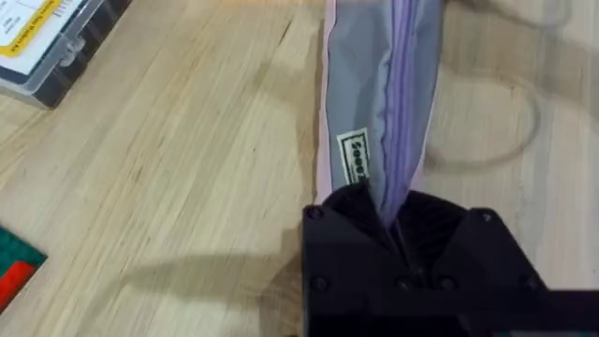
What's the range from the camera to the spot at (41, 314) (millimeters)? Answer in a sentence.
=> The distance between the lens and the spot at (41, 314) is 218 millimetres.
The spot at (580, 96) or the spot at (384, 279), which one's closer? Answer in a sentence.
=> Looking at the spot at (384, 279) and the spot at (580, 96), the camera sits closer to the spot at (384, 279).
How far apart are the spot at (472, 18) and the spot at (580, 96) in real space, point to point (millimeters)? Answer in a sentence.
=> As the crow flies, the spot at (472, 18) to the spot at (580, 96) is 122 millimetres.
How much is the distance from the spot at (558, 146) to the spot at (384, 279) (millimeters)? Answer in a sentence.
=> The direct distance between the spot at (558, 146) and the spot at (384, 279) works out to 276 millimetres.
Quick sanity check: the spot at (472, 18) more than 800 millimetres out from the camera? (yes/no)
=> no
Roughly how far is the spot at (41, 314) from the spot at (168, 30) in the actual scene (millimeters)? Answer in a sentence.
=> The segment joining the spot at (41, 314) and the spot at (168, 30) has a length of 235 millimetres.
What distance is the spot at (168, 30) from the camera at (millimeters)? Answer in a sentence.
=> The image puts the spot at (168, 30) at a depth of 299 millimetres.
